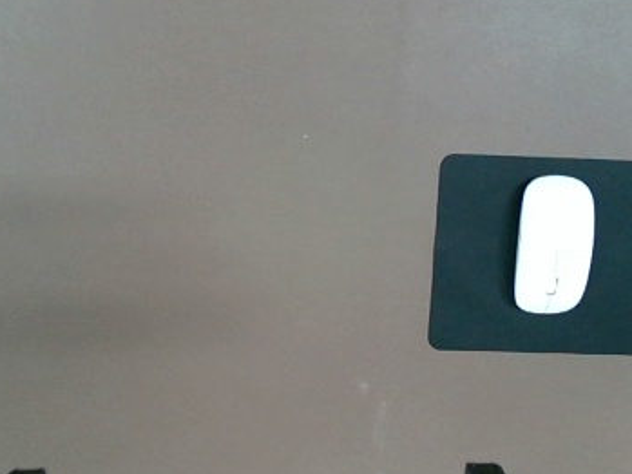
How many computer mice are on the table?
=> There is one computer mouse.
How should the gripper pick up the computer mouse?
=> Grip it gently by its two long sides and lift it straight up, without pressing the buttons.
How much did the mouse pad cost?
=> I can't tell from the photo.
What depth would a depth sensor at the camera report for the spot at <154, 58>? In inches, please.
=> ~20.8 inches.
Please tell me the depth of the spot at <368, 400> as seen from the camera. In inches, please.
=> ~23.3 inches.
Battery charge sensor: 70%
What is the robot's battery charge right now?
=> The battery charge is 70%.
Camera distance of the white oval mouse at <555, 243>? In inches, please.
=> ~21.9 inches.
